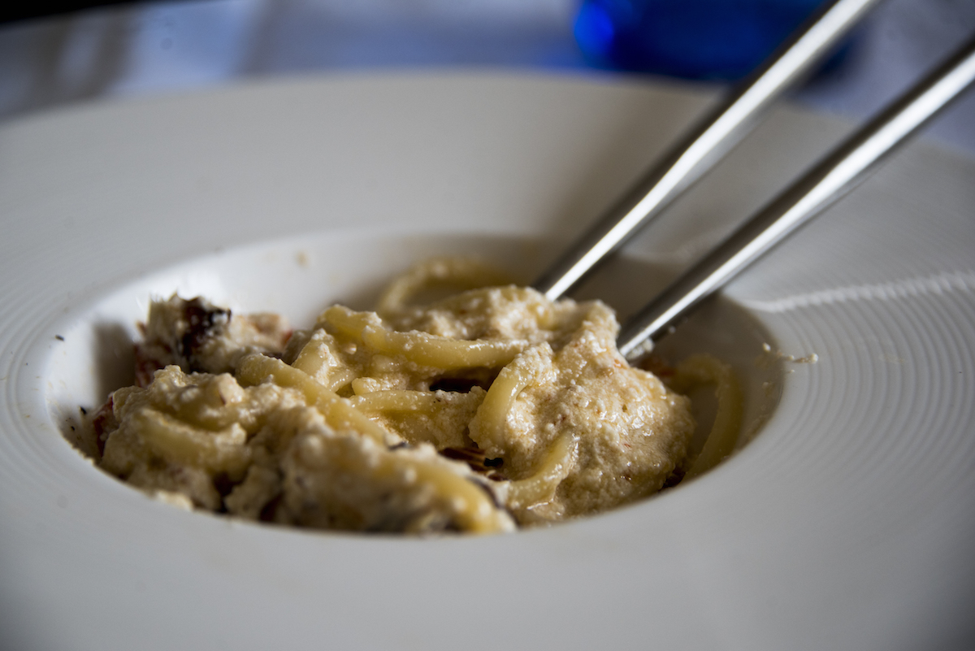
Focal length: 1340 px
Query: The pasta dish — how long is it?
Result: 114mm.
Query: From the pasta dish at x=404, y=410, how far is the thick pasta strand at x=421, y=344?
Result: 13mm.
